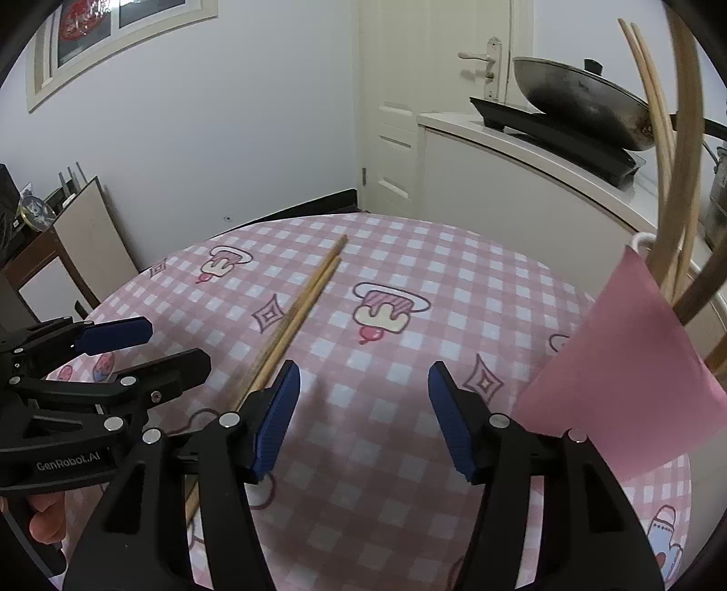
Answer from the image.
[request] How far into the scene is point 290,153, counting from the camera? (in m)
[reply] Looks like 1.295 meters.
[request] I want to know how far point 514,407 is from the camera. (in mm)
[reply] 129 millimeters from the camera.
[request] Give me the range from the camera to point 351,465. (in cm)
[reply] Estimated at 11.4 centimeters.
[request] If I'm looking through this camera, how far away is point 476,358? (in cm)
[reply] About 15.2 centimeters.
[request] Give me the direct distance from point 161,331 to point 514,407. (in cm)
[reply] 23.9 centimeters
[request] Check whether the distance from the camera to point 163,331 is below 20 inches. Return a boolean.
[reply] True
